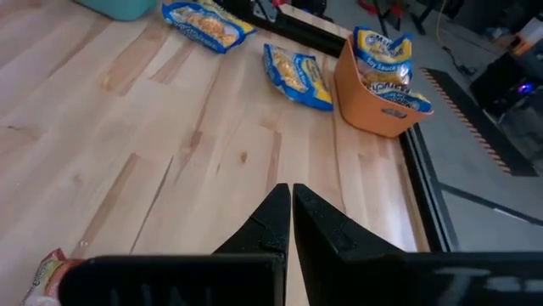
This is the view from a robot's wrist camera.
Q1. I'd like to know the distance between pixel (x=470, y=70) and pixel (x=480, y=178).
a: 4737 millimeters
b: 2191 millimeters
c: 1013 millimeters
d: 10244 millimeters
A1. b

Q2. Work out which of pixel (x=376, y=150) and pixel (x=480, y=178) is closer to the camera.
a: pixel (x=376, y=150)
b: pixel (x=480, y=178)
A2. a

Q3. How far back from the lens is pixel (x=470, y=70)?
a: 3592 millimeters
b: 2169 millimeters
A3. a

